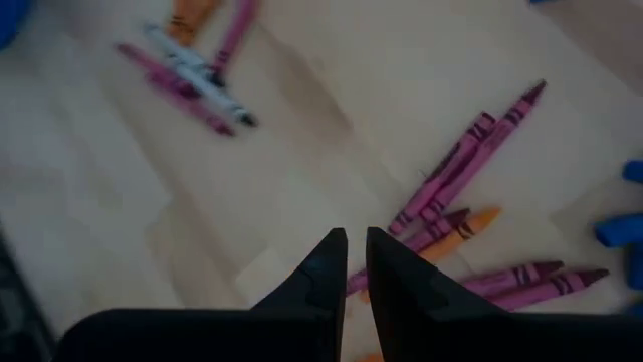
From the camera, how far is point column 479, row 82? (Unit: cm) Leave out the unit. 17.7
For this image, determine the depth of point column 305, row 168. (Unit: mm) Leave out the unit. 213
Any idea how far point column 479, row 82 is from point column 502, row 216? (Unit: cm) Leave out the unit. 7.3
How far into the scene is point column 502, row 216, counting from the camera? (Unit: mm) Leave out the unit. 174
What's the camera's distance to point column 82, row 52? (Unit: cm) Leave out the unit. 28.5
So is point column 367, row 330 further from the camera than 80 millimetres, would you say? yes
